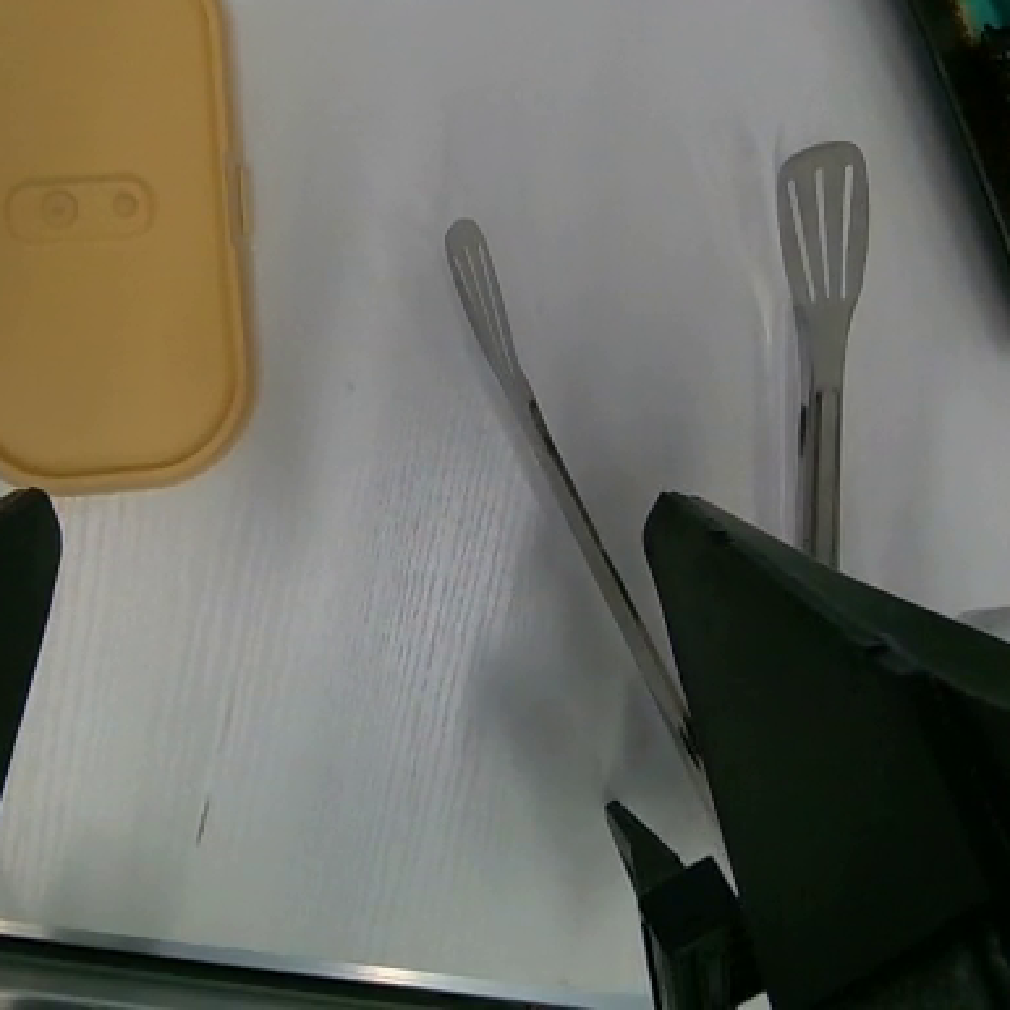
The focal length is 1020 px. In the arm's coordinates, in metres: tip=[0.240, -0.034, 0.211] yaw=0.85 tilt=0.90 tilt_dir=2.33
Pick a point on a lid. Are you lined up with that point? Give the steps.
Lid: at (87, 171)
Where the gripper would land, going straight down: (296, 466)
Gap right in the image ~ -0.071 m
Gap up in the image ~ 0.097 m
Image right, in the arm's axes = (cos(yaw), sin(yaw)) = (cos(0.85), sin(0.85)) = (0.660, 0.751)
Image up, in the arm's axes = (-sin(yaw), cos(yaw)) = (-0.751, 0.660)
Move = gap right * image right + gap up * image up = -0.071 * (0.660, 0.751) + 0.097 * (-0.751, 0.660) = (-0.120, 0.011) m
New position = tip + move = (0.240, -0.034) + (-0.120, 0.011) = (0.120, -0.023) m
Distance to move = sqrt((-0.120)**2 + 0.011**2) = 0.121 m
Lined up (within 0.02 m)? 0.121 >= 0.02, so no
